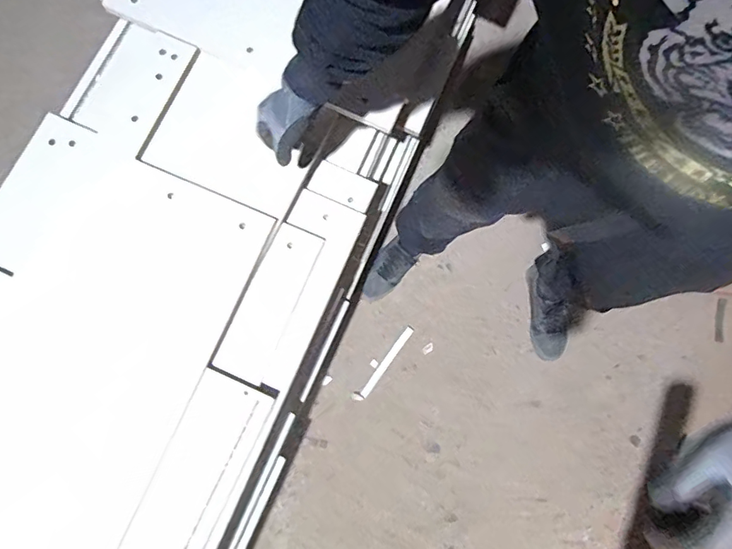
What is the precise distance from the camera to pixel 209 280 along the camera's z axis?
785 millimetres

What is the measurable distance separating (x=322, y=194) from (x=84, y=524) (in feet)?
2.106

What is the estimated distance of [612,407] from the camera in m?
1.298

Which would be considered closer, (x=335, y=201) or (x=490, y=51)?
(x=335, y=201)

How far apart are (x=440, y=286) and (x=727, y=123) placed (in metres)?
1.106

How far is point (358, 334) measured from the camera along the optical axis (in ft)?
4.314

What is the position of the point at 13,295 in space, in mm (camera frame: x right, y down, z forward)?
(-553, 32, 773)

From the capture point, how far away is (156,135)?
0.837 m

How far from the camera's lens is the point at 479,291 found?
136.7 cm

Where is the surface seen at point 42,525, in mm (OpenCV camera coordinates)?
(-483, 376, 734)

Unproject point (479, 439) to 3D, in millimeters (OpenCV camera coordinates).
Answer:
(306, 441, 1273)

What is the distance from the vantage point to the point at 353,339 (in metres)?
1.310

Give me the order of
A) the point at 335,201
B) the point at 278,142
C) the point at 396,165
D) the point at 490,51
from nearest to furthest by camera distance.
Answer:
the point at 278,142 < the point at 335,201 < the point at 396,165 < the point at 490,51

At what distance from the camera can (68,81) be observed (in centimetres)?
175.0

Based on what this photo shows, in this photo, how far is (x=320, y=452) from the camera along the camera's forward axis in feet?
4.091

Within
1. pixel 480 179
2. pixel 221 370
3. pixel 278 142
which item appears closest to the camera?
pixel 480 179

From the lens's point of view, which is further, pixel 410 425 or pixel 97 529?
pixel 410 425

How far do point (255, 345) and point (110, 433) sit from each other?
9.91 inches

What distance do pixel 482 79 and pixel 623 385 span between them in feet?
3.395

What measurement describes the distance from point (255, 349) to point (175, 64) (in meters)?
0.517

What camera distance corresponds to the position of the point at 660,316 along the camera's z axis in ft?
4.344

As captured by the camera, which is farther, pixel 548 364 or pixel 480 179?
pixel 548 364

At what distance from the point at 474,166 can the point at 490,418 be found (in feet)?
2.913
